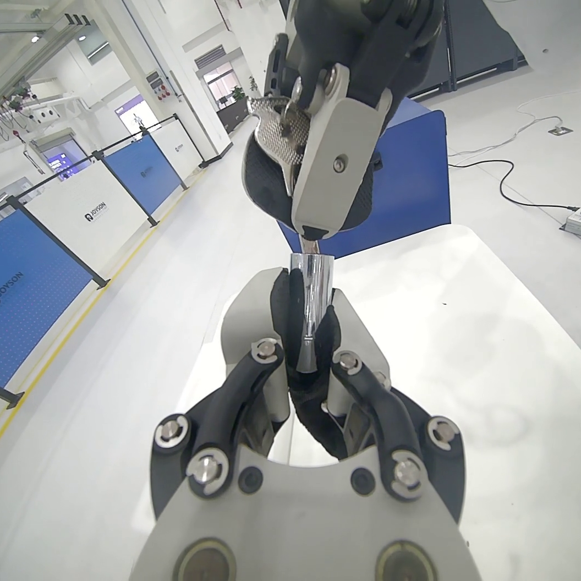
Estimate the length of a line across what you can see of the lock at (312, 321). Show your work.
Real size ≈ 4.9 cm
Edge pixels: (312, 253), (312, 371)
Apparent size = 371 − 253 = 118 px
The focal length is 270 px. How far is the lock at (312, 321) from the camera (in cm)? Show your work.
Distance from the camera = focal length × real size ÷ apparent size = 270 × 4.9 ÷ 118 = 11.2 cm
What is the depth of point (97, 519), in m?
1.033
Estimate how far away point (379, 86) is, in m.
0.080
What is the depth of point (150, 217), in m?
3.933
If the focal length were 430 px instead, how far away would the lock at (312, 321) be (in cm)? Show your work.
Distance from the camera = focal length × real size ÷ apparent size = 430 × 4.9 ÷ 118 = 17.9 cm
